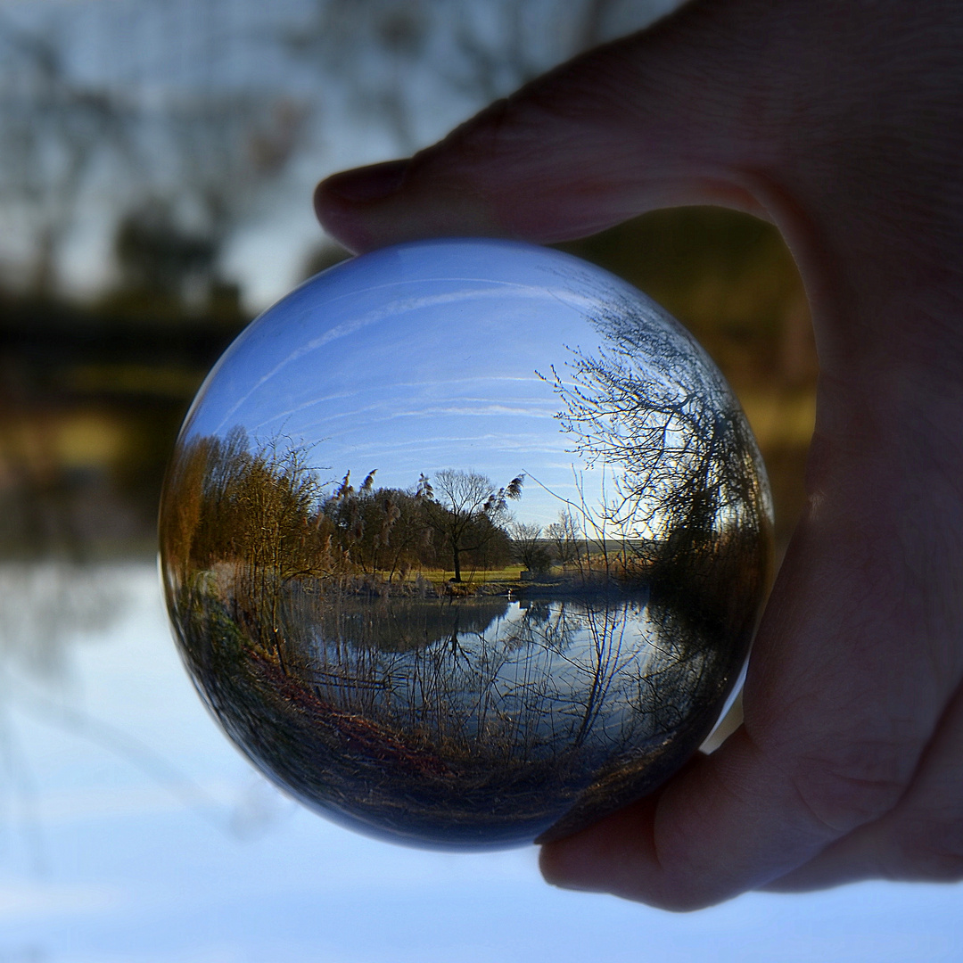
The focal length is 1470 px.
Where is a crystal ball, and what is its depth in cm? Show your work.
Pixel: (464, 543)
Edge pixels: (391, 250), (540, 837)
Span in the image = √((540 − 391)² + (837 − 250)²) = 606 px
Real span ≈ 7.9 cm
Depth = focal length × real span / span in the image = 1470 × 7.9 / 606 = 19.2 cm
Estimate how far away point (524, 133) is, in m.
0.224
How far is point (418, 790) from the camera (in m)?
0.199
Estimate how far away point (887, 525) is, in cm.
19.5
